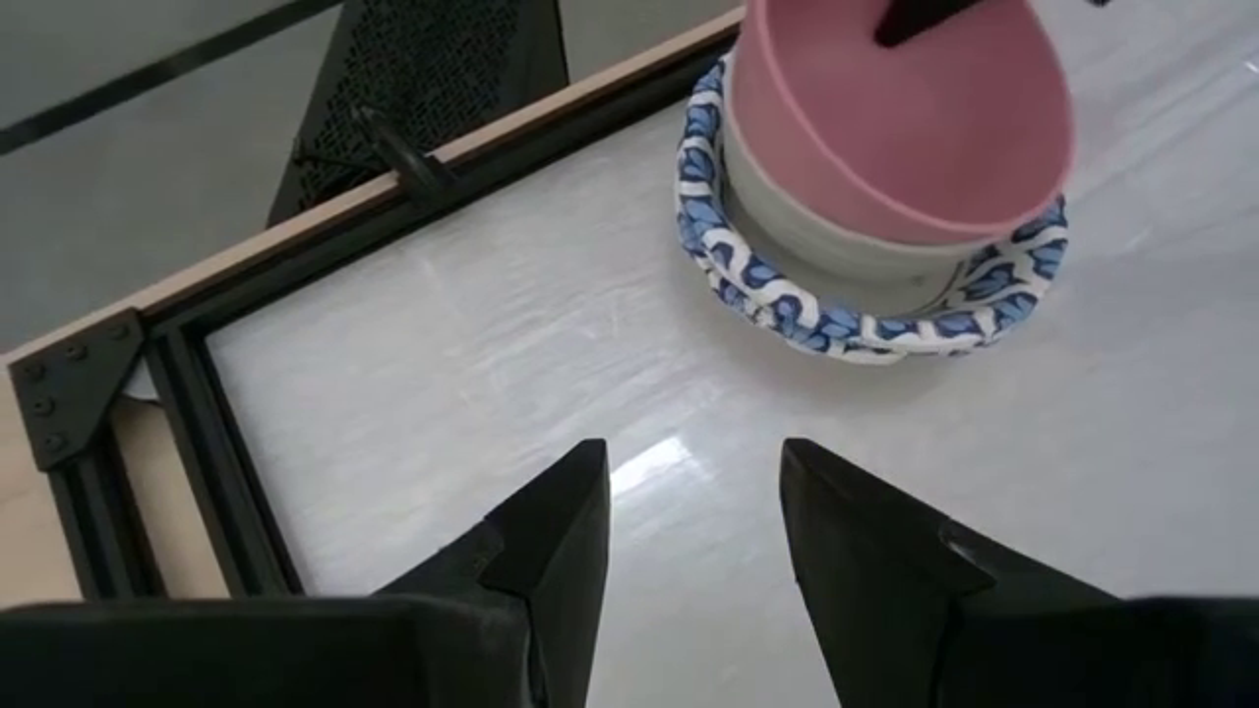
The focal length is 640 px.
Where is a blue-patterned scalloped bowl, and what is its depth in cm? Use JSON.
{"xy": [998, 286], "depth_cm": 29.0}
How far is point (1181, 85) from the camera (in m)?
0.400
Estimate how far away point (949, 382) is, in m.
0.333
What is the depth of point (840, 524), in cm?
8.1
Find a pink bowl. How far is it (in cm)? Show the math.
Position in the image: (911, 136)
Edge pixels: (740, 122), (1071, 122)
Span in the image = 1071 - 740 = 331 px
Physical span ≈ 13.7 cm
Distance from the camera = focal length · physical span / span in the image = 640 · 13.7 / 331 = 26.5 cm
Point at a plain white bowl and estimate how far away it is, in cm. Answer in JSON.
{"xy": [850, 254], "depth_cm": 25.6}
